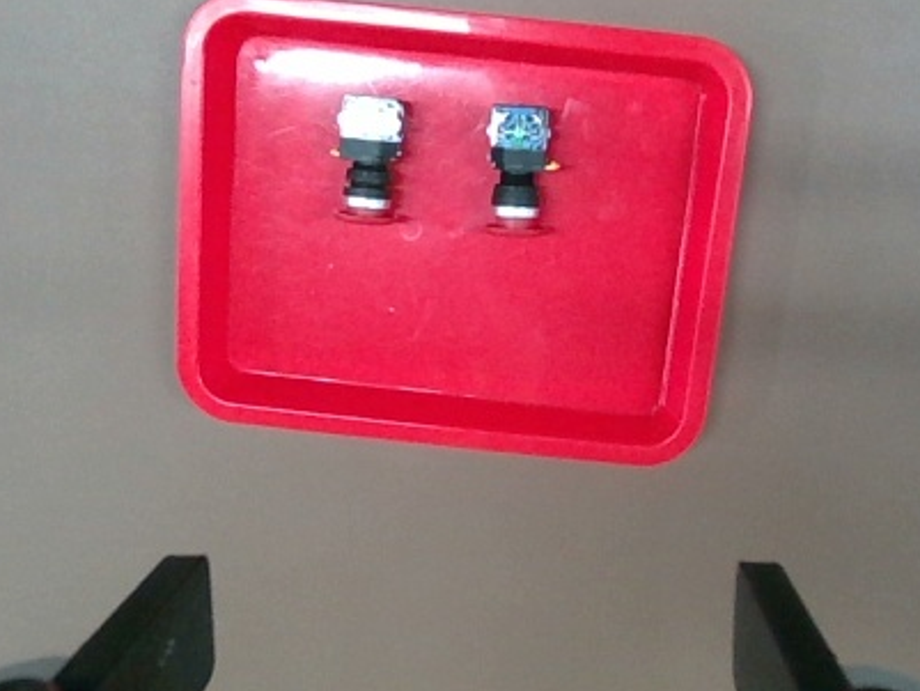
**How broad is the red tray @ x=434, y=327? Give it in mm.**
335

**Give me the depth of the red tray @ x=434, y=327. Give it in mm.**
579

